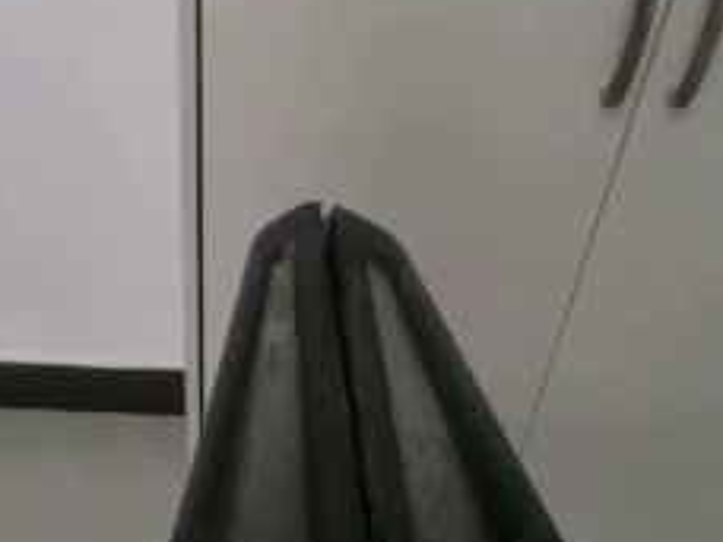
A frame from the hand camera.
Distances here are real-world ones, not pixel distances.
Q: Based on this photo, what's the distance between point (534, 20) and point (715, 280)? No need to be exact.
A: 21 centimeters.
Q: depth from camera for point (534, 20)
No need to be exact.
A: 49 centimeters.
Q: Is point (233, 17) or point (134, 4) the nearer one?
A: Point (233, 17).
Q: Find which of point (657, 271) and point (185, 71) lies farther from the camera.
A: Point (657, 271).
